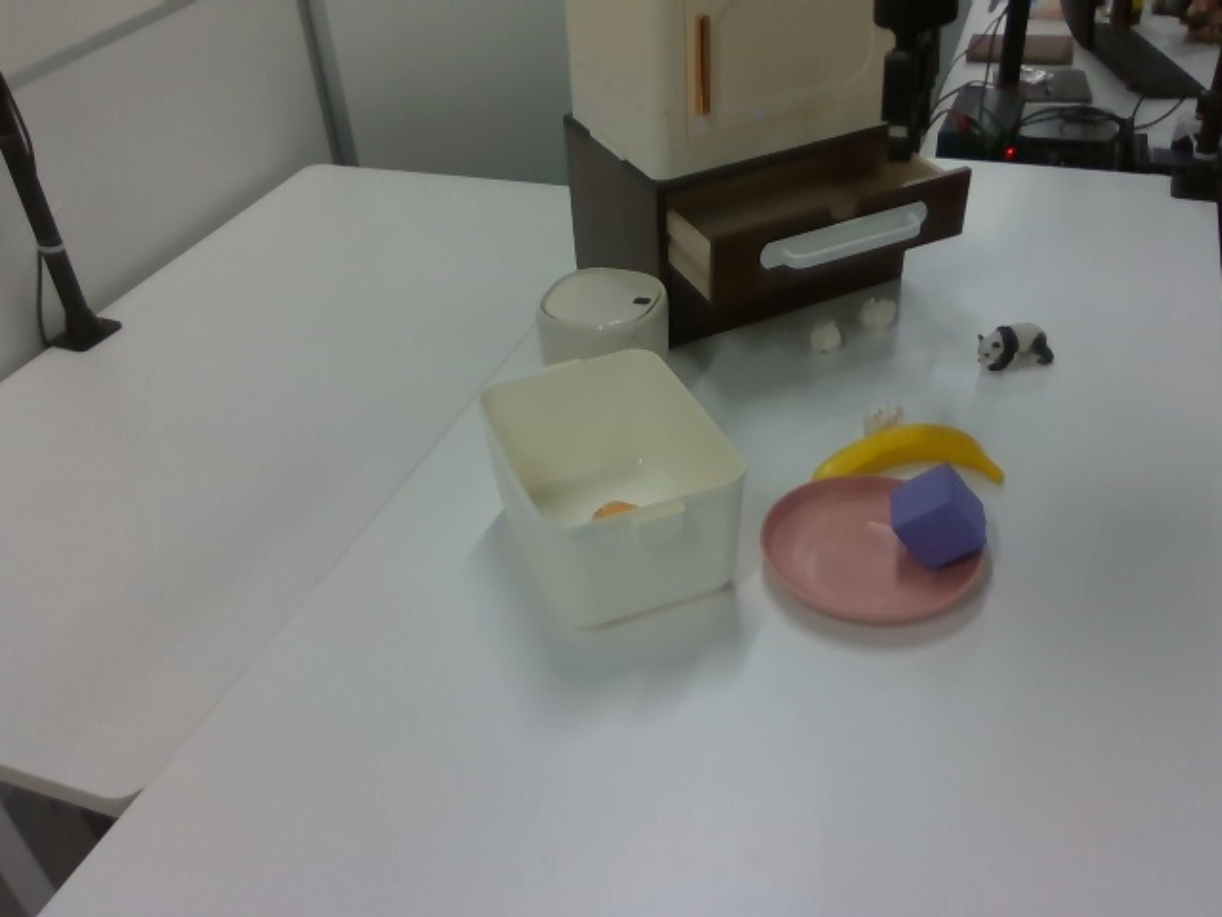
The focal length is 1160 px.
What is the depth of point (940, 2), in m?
1.019
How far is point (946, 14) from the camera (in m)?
1.028
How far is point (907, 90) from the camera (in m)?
1.028
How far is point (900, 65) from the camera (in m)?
1.022
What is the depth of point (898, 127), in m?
1.064
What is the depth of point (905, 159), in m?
1.085
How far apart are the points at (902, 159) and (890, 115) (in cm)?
5.5
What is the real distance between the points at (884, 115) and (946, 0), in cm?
10.8
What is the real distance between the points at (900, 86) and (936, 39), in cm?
12.9
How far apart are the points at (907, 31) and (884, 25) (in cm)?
2.3
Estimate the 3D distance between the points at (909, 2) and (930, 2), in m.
0.018
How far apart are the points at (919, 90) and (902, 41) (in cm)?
4.7
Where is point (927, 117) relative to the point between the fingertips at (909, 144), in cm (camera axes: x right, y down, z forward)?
2.3, -3.3, 2.3
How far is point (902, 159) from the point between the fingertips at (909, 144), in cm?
4.9
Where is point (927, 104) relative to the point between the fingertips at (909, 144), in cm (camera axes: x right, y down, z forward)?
2.1, -4.4, 1.6
